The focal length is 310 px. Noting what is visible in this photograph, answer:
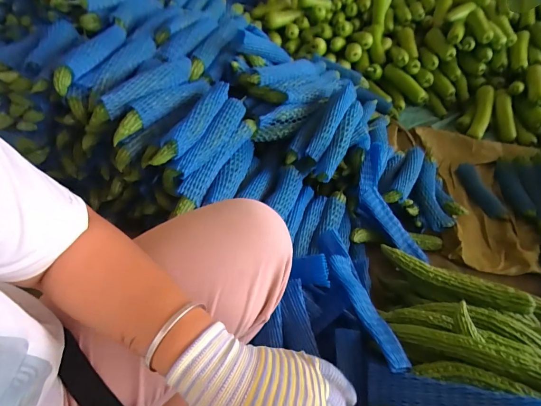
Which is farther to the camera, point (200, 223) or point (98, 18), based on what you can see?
point (98, 18)

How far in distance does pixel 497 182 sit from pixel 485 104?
1.128 ft

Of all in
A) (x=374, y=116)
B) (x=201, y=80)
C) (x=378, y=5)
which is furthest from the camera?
(x=378, y=5)

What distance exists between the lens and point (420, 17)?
4.811 ft

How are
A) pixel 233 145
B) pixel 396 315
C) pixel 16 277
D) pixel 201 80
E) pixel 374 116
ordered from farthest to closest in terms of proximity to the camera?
1. pixel 374 116
2. pixel 201 80
3. pixel 233 145
4. pixel 396 315
5. pixel 16 277

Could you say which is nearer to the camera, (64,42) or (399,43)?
(64,42)

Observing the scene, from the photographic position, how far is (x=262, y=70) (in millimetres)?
795

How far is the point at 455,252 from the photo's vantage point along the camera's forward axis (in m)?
0.828

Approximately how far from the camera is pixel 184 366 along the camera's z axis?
0.234 m

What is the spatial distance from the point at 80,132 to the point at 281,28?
1007mm

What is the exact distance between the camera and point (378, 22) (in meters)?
1.426

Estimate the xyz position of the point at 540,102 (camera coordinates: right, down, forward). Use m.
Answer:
(0.970, -0.360, 1.126)

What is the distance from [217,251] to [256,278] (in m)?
0.055

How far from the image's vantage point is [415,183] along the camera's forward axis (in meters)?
0.908

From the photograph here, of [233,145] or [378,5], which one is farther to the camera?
[378,5]

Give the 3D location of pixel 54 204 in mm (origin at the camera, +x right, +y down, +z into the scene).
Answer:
(-182, 1, 264)

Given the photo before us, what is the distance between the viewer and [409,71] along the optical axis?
1.326 m

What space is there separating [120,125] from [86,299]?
0.439m

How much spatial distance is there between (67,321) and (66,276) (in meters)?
0.086

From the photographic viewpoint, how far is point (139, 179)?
71.8cm

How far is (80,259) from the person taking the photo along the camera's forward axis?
10.92 inches

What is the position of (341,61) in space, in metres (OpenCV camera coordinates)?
(0.316, -0.625, 1.390)

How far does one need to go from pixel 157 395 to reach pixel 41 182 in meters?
0.255
